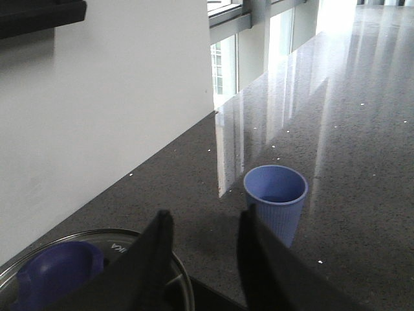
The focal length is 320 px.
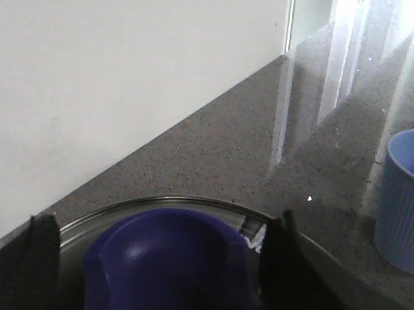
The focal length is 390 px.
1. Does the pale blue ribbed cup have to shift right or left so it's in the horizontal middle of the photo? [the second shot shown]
left
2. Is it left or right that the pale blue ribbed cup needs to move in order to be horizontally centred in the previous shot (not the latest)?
left
